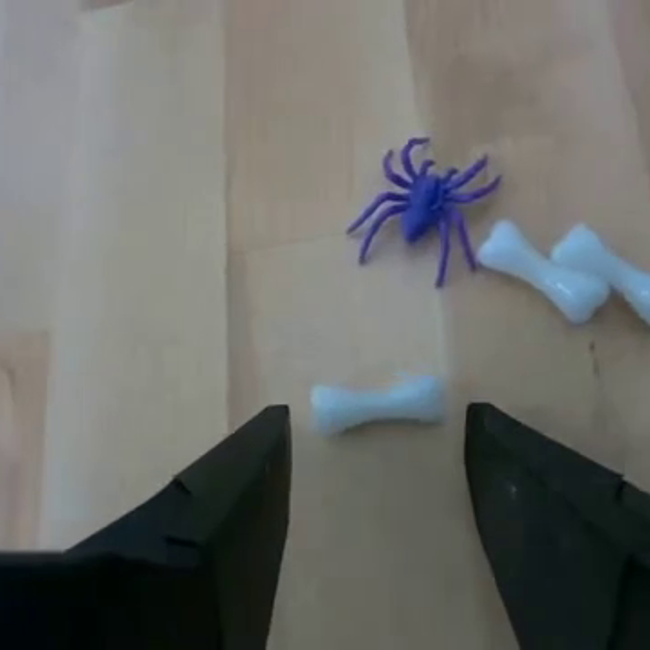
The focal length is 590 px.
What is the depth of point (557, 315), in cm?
11.0
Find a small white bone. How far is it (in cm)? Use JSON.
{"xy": [376, 401], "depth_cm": 11.2}
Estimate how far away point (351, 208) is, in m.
0.125
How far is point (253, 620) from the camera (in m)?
0.077
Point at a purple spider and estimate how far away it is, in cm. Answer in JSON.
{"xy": [423, 201], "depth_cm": 12.0}
